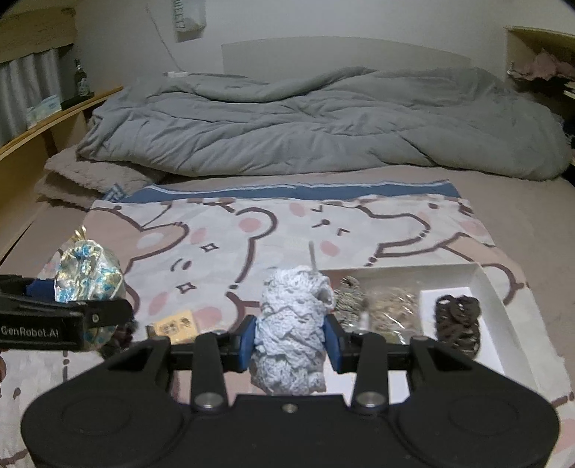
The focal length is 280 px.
[request] What's the depth of the white tray @ (486,288) in this frame? Use millimeters.
[reply] 316
[request] What's the range from the camera to the spot at (219,26)? Use millimeters.
[reply] 960
[request] Depth ordering question: the spot at (240,283) in front of the spot at (418,278) relative to the camera?
[reply] no
[request] which one is more distant the spot at (403,309) or the spot at (488,240)
[reply] spot at (488,240)
